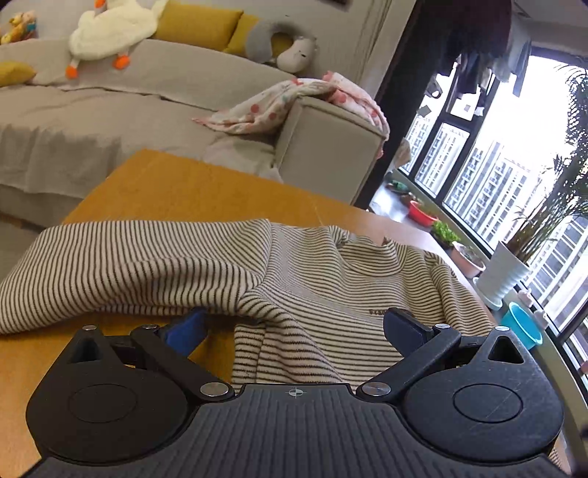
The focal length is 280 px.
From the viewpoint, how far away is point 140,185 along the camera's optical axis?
266 mm

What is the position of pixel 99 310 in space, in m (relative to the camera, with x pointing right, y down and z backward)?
(-0.120, 0.041, -0.134)

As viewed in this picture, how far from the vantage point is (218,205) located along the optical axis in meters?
0.29

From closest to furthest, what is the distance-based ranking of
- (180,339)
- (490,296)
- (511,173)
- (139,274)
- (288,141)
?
(180,339) < (139,274) < (288,141) < (490,296) < (511,173)

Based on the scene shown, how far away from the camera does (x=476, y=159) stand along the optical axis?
2243 mm

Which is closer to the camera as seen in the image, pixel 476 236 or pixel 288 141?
pixel 288 141

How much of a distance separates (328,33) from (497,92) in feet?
6.76

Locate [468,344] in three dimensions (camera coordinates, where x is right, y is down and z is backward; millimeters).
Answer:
(64, 37, -81)

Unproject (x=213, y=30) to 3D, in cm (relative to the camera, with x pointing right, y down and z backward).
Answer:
(-38.5, -101.9, -98.3)

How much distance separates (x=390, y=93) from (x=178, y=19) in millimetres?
1079

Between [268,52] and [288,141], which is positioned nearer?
[288,141]

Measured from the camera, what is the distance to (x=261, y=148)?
748 millimetres

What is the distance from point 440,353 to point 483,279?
77.27 inches

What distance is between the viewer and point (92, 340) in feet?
0.24

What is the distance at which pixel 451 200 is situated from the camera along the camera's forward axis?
2.59 meters

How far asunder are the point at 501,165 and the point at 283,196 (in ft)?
8.46

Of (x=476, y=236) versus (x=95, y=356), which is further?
(x=476, y=236)

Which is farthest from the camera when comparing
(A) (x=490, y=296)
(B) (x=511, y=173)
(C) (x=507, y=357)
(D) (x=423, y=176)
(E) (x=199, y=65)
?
(D) (x=423, y=176)

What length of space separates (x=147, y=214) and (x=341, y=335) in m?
0.20

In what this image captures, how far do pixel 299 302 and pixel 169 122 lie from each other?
78.4 centimetres

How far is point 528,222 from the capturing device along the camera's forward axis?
130.8 centimetres

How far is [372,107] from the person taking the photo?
75.1 cm

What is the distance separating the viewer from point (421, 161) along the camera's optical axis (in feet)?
10.33
